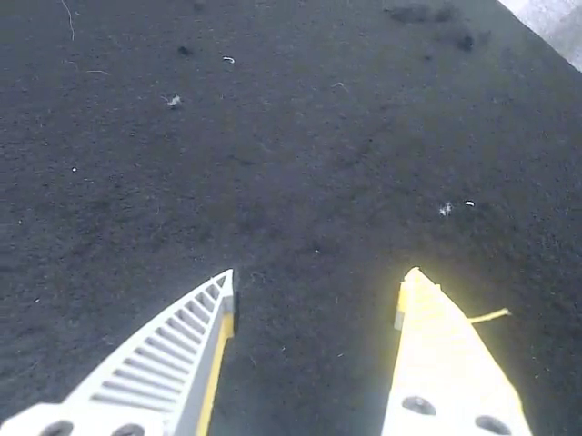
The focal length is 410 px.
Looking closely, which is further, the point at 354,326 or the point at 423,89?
the point at 423,89

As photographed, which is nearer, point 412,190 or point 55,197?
point 55,197

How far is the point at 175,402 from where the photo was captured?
0.080 meters

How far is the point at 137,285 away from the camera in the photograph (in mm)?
193

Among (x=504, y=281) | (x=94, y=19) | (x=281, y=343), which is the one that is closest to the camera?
(x=281, y=343)

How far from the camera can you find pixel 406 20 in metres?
0.389

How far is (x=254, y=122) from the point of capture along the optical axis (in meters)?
0.270

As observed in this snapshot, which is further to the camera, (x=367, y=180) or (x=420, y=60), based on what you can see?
(x=420, y=60)

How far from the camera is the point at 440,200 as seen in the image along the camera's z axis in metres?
0.264

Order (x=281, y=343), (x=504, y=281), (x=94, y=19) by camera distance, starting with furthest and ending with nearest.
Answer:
1. (x=94, y=19)
2. (x=504, y=281)
3. (x=281, y=343)

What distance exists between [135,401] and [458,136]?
29.0 centimetres

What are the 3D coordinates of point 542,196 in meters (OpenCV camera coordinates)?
(0.179, -0.011, 0.285)

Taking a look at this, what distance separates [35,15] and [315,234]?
245 millimetres

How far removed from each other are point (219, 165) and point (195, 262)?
65mm

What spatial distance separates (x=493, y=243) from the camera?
0.252 meters

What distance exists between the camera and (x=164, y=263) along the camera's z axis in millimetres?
202

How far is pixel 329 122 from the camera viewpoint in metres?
0.286

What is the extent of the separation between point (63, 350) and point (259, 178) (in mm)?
131

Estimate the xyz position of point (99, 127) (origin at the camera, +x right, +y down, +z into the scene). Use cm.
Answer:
(-10.5, -4.9, 24.1)

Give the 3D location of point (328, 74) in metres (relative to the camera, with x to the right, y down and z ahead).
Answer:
(0.037, -0.106, 0.318)

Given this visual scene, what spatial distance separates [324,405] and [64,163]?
0.178 metres

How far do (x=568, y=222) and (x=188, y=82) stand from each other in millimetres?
270

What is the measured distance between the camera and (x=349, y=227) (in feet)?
0.778
